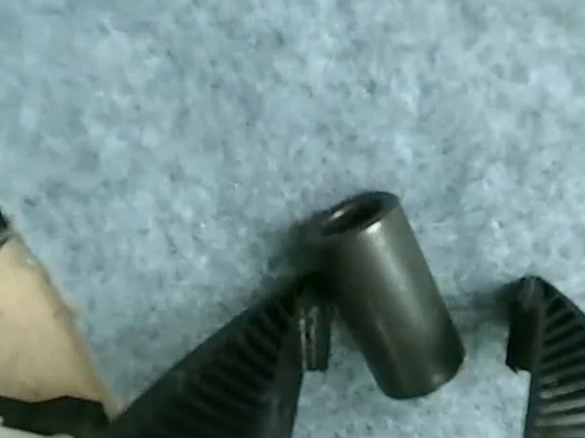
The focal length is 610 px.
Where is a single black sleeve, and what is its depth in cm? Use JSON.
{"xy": [382, 291], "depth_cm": 10.1}
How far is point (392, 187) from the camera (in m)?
0.111
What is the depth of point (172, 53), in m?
0.103
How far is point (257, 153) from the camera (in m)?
0.109
